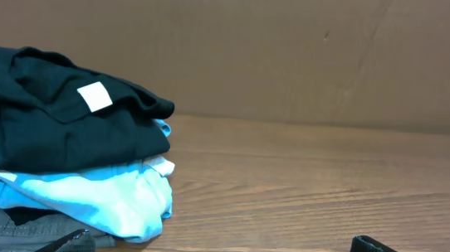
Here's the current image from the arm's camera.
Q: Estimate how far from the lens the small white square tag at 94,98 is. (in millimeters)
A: about 302 millimeters
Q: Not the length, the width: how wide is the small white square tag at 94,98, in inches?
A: about 1.0 inches
